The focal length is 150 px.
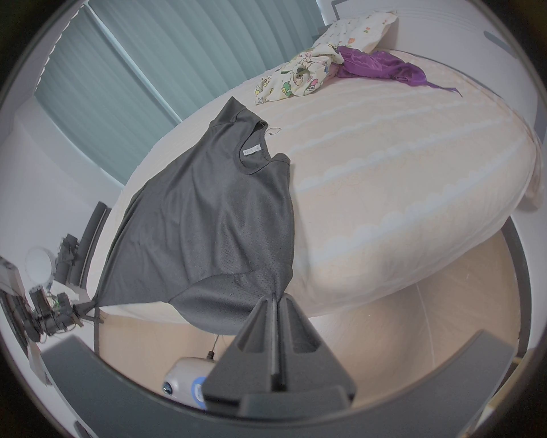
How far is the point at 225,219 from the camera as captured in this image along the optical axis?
0.563 feet

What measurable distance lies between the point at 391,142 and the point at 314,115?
0.496 feet

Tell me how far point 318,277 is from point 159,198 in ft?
1.231

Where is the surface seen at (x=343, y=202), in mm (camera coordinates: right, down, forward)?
(69, -17, 136)

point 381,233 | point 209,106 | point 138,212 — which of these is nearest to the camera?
point 381,233

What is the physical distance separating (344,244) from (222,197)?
0.532ft

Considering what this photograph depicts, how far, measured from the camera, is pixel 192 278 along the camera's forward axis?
162 mm

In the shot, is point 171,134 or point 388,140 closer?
point 388,140

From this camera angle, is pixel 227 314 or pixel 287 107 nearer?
pixel 227 314

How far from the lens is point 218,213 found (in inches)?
7.28

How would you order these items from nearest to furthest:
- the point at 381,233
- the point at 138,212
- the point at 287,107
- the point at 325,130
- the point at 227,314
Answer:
the point at 381,233 < the point at 227,314 < the point at 325,130 < the point at 287,107 < the point at 138,212

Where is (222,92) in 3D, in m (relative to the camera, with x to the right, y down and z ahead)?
(-0.513, -1.293, 1.178)

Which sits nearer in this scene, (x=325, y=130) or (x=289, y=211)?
(x=289, y=211)

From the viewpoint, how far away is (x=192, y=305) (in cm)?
15.0

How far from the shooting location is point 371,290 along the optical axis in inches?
5.12

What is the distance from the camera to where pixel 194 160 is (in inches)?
12.27

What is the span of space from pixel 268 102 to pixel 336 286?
1.564 feet

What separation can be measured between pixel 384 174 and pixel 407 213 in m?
0.050

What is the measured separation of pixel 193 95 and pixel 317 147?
173.1cm

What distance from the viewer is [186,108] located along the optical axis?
3.969 feet

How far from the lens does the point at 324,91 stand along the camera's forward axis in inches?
11.14

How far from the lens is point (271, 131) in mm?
258

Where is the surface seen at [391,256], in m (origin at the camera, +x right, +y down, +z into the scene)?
(0.105, 0.033, 0.109)
